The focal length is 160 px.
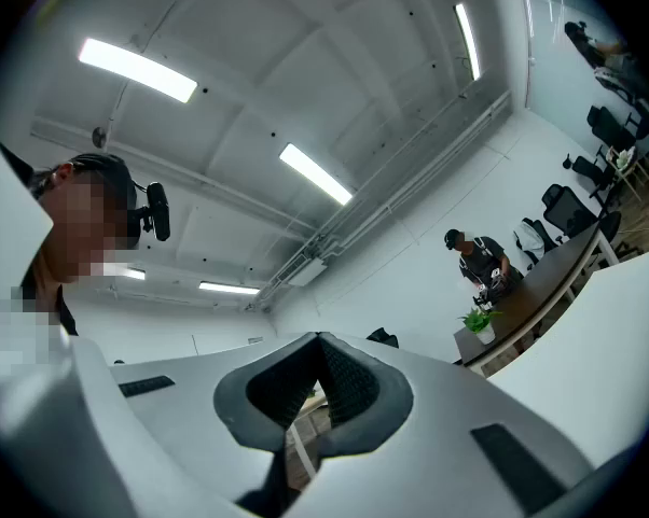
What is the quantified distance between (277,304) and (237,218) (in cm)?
336.5

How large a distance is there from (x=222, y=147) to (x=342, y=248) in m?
2.786

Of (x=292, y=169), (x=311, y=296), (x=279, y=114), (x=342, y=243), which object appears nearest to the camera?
(x=279, y=114)

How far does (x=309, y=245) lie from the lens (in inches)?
144.94

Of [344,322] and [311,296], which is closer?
[344,322]

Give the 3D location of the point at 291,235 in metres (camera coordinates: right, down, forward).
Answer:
(-0.672, -0.486, 3.272)

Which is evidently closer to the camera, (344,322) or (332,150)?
(332,150)

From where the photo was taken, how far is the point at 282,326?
15.798 feet

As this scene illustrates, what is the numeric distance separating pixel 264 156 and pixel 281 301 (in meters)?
4.173

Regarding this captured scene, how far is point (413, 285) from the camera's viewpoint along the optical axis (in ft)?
9.297

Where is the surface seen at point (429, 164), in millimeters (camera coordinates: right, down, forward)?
(1885, -1666, 2378)

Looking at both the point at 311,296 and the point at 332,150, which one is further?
the point at 311,296

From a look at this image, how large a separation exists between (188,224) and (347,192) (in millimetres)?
2722

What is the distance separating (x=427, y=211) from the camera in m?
2.899

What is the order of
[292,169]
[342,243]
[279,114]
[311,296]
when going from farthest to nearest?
1. [311,296]
2. [342,243]
3. [292,169]
4. [279,114]

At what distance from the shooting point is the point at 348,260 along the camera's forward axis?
3847mm

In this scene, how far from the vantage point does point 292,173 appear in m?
2.631

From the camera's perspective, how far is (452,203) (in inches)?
102.39

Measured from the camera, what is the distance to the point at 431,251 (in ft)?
8.976

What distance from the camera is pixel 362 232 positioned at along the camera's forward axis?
10.362 ft

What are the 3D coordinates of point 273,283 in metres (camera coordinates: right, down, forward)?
(-1.380, 0.677, 4.274)

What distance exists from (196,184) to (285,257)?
2.616 meters

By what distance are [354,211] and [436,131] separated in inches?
106.78
